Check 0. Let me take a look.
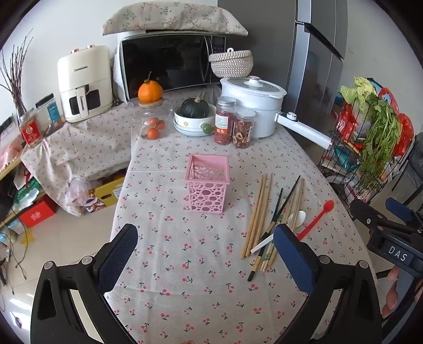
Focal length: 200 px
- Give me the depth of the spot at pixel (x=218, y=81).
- It's 0.673m away.
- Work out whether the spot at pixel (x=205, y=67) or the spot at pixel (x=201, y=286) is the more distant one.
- The spot at pixel (x=205, y=67) is deeper.
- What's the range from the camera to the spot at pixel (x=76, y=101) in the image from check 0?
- Somewhere near 0.415m.
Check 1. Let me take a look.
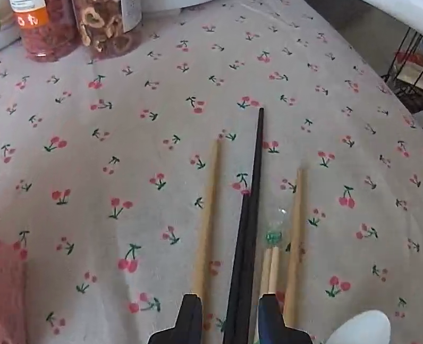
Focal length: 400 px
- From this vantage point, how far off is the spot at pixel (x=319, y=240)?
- 0.200m or so.
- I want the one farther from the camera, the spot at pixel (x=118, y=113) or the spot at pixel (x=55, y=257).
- The farther one is the spot at pixel (x=118, y=113).
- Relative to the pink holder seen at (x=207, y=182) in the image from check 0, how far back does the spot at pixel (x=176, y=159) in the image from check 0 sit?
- Approximately 0.190m.
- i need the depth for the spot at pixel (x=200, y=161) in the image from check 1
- 0.226m, roughly.
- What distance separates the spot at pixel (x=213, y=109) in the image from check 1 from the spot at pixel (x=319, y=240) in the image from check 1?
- Looks like 0.125m.
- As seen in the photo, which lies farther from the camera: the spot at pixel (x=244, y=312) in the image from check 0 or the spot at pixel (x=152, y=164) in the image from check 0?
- Farther: the spot at pixel (x=152, y=164) in the image from check 0
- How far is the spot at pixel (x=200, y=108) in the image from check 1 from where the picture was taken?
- Around 0.252m.
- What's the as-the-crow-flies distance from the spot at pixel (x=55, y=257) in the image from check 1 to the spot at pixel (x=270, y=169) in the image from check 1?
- ~0.154m
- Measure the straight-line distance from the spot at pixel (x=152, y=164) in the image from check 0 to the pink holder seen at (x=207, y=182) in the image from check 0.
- roughly 0.236m
